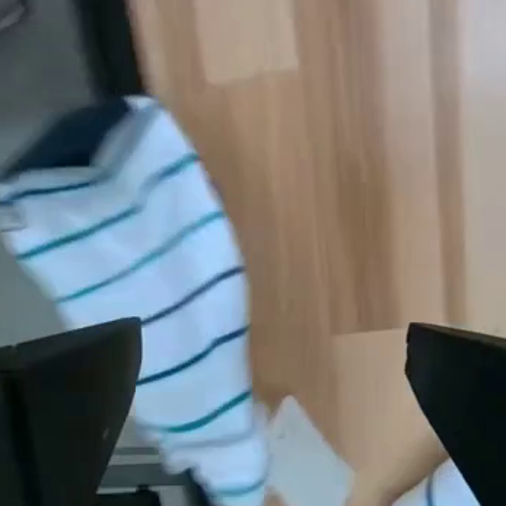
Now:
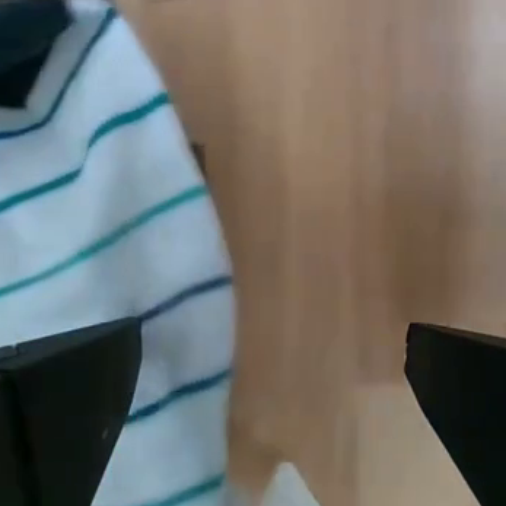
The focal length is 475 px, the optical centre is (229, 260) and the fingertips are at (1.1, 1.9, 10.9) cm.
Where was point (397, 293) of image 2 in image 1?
[351, 253]
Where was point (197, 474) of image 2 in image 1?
[232, 392]
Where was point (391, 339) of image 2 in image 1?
[353, 294]
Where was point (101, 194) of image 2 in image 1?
[156, 220]
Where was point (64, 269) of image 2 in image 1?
[134, 270]
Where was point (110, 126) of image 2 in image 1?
[160, 176]
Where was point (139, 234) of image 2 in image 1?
[182, 243]
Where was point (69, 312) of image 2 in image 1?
[138, 299]
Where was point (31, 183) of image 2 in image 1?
[107, 211]
